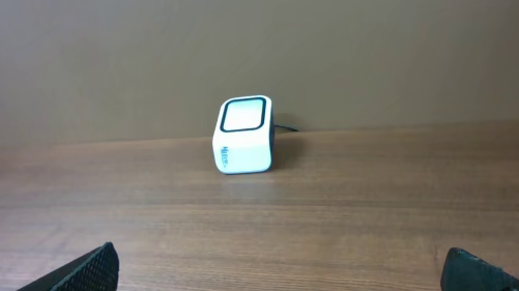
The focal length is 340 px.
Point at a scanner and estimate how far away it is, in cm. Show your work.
Location: (244, 136)
Edge pixels: (213, 135), (275, 135)
Apparent span = 275 - 213 = 62 px
True span ~ 9.4 cm
Depth = focal length * true span / apparent span = 340 * 9.4 / 62 = 51.5 cm
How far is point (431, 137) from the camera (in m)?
0.551
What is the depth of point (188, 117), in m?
0.676
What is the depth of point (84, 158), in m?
0.670
